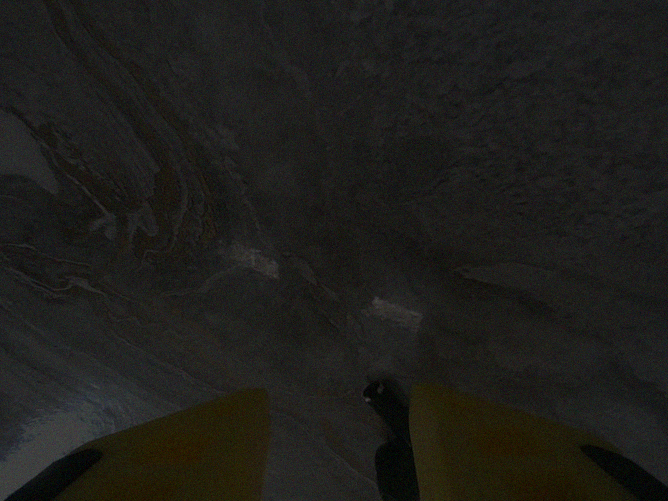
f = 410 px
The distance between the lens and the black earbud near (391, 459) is 105 mm.
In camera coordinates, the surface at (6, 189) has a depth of 105 mm.
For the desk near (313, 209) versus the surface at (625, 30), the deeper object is the desk near (313, 209).
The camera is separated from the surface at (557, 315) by 85 mm.
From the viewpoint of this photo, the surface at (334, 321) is 99 mm away.
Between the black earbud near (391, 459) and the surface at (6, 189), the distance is 122 mm.
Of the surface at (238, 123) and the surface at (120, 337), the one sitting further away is the surface at (120, 337).
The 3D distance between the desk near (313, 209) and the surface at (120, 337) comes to 75 mm.
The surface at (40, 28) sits 84 mm from the camera.
